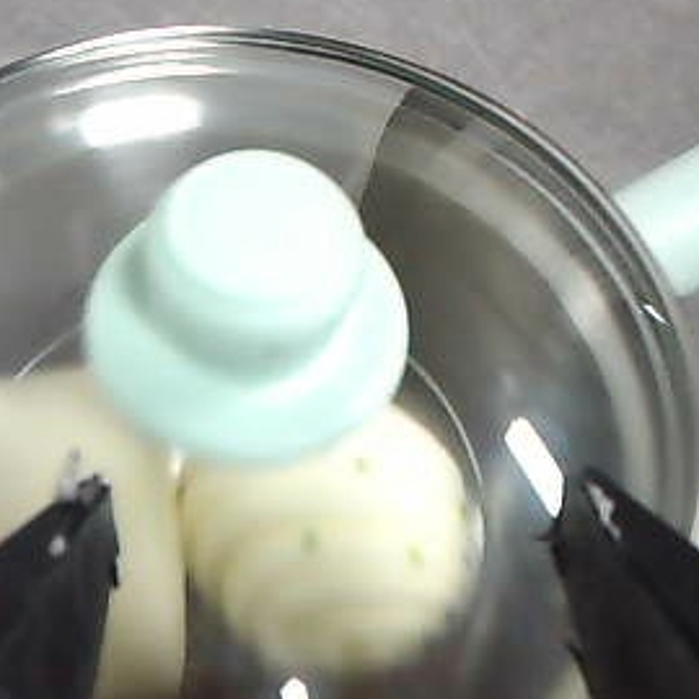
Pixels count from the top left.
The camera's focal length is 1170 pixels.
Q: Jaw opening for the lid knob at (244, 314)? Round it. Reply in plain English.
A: Around 4 cm across.
